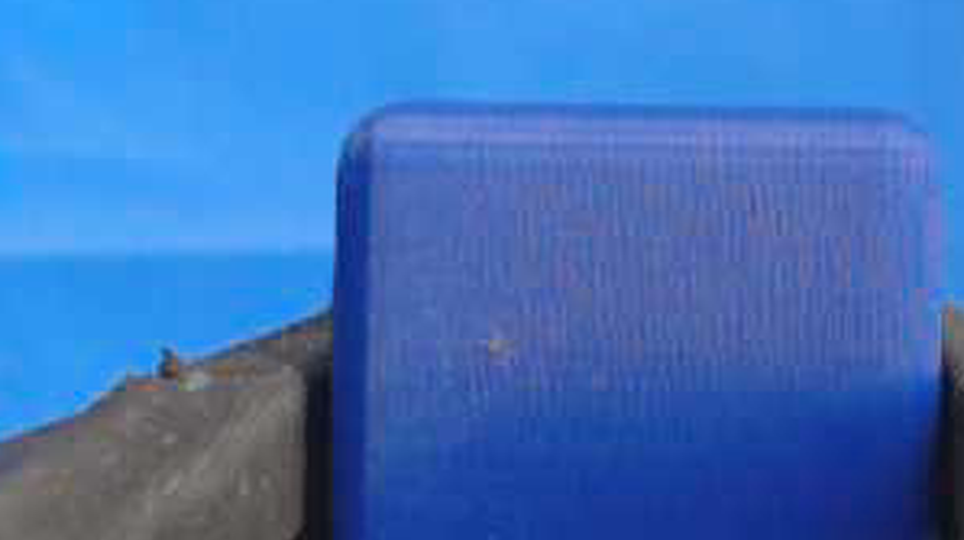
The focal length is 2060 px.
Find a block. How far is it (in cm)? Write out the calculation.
Pixel: (638, 399)
Endpoints: (336, 401), (934, 409)
Apparent size = sqrt((934 - 336)**2 + (409 - 401)**2) = 598 px
Real size ~ 4.2 cm
Distance = focal length * real size / apparent size = 2060 * 4.2 / 598 = 14.5 cm
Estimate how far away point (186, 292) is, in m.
0.391
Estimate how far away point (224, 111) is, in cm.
39.7
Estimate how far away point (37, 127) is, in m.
0.395
